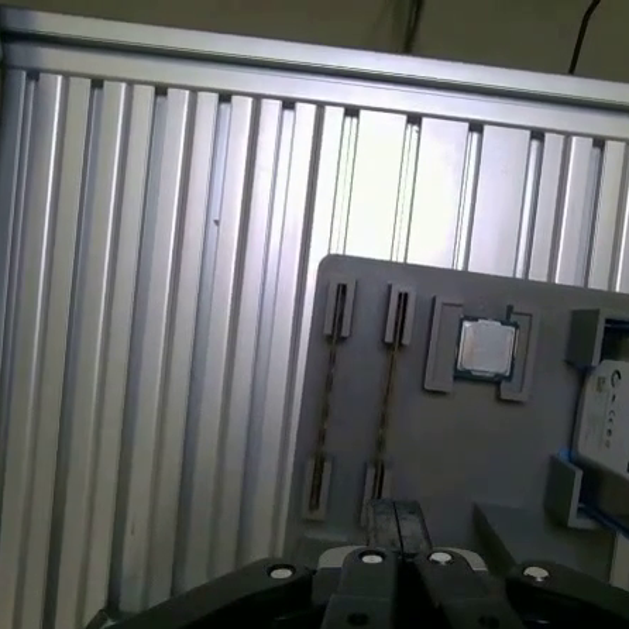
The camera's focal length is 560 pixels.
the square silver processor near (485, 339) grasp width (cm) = 3.2
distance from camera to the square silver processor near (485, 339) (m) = 0.334
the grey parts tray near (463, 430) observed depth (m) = 0.348
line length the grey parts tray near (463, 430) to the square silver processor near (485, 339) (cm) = 6.0
